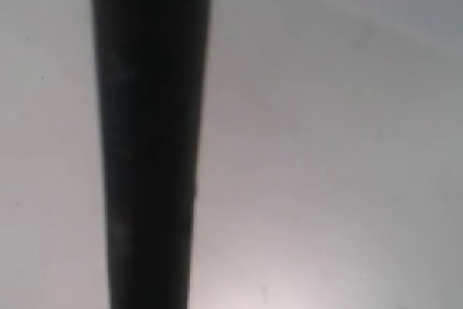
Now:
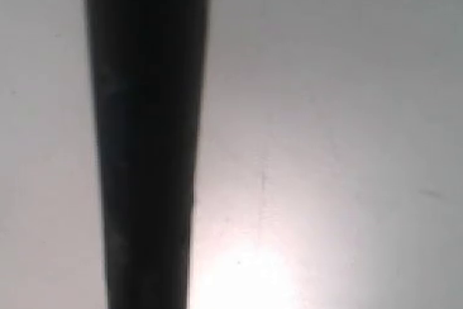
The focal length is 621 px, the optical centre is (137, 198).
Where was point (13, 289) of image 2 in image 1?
out of view
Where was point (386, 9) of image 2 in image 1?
[355, 162]
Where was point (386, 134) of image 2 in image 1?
[365, 257]
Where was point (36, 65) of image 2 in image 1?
[68, 190]
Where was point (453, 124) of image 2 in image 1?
[418, 251]
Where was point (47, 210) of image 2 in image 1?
out of view
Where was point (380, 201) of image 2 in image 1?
out of view
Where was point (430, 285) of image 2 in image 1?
out of view
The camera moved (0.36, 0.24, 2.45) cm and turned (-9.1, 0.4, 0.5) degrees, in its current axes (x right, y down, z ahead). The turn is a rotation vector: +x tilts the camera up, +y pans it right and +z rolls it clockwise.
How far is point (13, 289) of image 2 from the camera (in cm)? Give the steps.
In image 1: out of view, so can't triangulate
Depth by eye ≈ 31.6 cm
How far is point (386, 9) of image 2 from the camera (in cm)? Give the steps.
In image 1: (355, 162)
Lens distortion: small
With the camera's turn undone = (355, 162) rotated by (9.1, -0.4, -0.5) degrees = (354, 60)
Disparity in y = 60 − 9 = 51 px
Pixels from centre = 60 − 198 = -138 px
Depth = (focal length × move down − pixels from centre × move ahead) / disparity = (621 × 0.24 − (-138) × 2.45) / 51 = (149.04 − (-338.1)) / 51 = 487.14 / 51 = 9.6 cm
